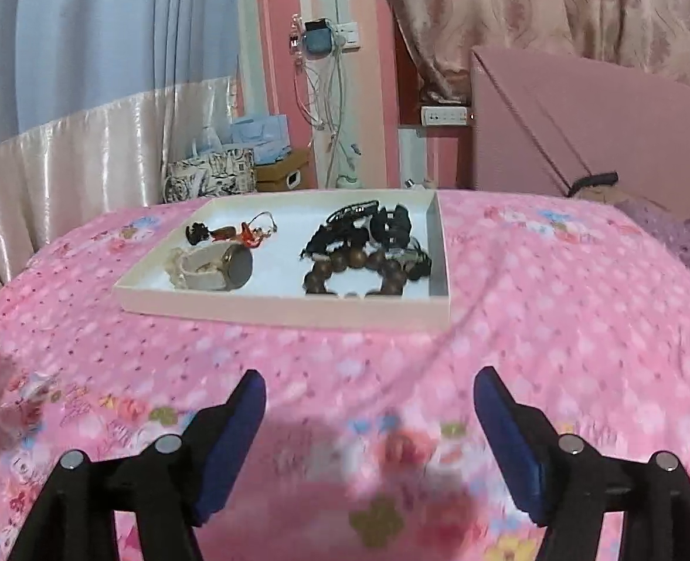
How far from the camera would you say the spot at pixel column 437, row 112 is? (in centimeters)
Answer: 99.7
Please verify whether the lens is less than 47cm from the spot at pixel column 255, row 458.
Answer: yes
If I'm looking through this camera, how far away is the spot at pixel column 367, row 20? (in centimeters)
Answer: 90.7
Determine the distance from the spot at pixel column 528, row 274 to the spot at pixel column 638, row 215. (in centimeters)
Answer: 66.3
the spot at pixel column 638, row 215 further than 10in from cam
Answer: yes
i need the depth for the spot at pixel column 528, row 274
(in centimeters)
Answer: 31.3
